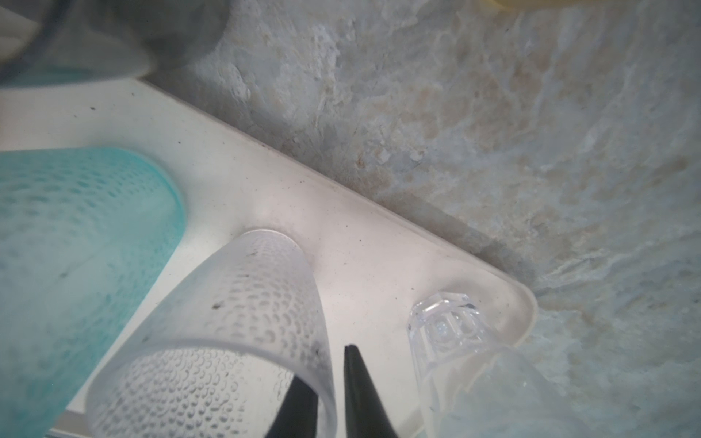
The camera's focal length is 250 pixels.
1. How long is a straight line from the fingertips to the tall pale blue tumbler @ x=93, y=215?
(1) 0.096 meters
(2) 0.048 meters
(1)
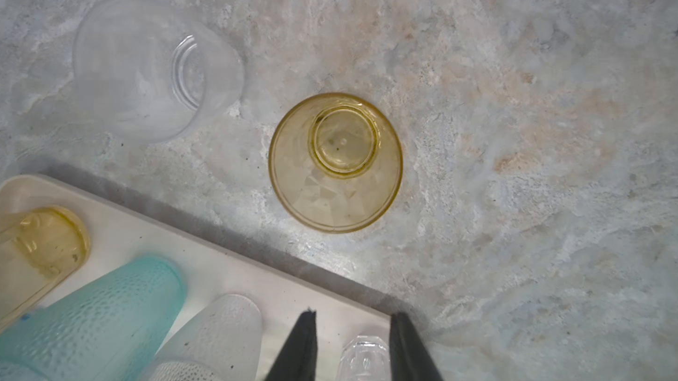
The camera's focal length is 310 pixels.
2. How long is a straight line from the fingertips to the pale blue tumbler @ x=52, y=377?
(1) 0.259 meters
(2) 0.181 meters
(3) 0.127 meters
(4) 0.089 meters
(2)
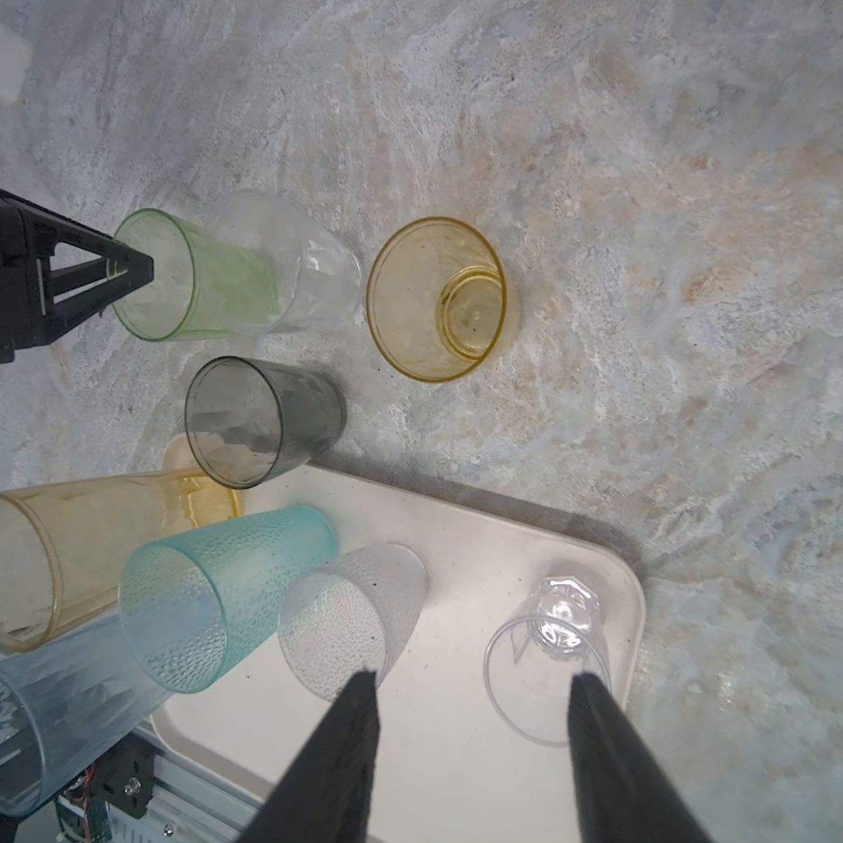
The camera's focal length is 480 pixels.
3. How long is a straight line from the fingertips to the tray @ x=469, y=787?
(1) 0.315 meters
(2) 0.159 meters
(1)
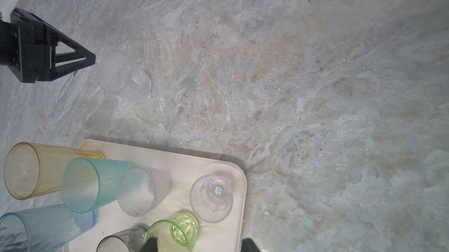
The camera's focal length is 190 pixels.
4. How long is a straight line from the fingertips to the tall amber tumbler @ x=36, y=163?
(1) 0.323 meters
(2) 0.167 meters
(1)
